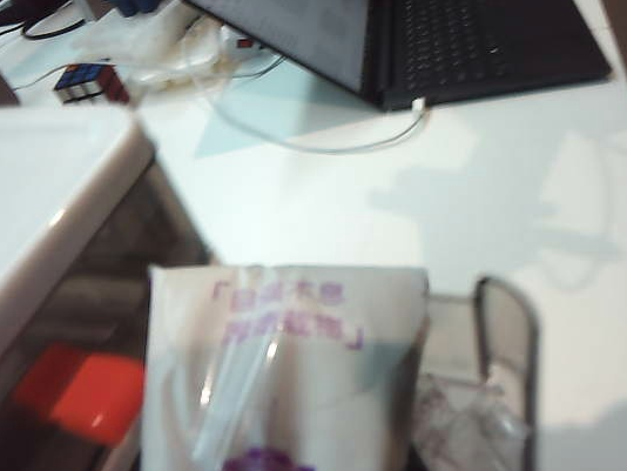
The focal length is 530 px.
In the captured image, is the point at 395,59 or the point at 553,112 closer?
the point at 553,112

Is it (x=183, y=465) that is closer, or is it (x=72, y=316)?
(x=183, y=465)

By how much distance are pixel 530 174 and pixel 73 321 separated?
1.307 feet

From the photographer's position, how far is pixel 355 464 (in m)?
0.086

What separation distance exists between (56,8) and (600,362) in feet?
3.410

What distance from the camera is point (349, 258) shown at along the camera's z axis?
42.6 cm

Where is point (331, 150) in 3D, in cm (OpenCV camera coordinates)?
(1.8, -8.6, 53.7)

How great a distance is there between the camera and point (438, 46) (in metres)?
0.609

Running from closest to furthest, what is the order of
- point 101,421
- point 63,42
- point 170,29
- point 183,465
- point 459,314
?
point 183,465 < point 101,421 < point 459,314 < point 170,29 < point 63,42

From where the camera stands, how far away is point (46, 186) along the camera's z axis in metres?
0.131

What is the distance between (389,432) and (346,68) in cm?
52.2

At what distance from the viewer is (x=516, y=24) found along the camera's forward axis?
60.1 centimetres

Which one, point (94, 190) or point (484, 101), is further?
point (484, 101)

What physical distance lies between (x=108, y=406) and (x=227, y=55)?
2.200ft

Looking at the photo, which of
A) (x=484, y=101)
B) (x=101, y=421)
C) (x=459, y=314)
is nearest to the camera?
(x=101, y=421)

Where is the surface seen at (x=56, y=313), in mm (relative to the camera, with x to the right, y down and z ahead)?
(-60, 18, 129)

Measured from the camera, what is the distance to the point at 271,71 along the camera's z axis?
69.4 cm

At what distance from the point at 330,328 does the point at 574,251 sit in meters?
0.336

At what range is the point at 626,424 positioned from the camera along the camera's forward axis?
0.941 feet

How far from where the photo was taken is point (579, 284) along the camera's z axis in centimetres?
35.6

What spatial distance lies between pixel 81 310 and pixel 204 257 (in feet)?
0.157

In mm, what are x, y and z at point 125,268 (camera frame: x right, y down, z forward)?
(-51, 9, 149)

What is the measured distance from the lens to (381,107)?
56.0cm
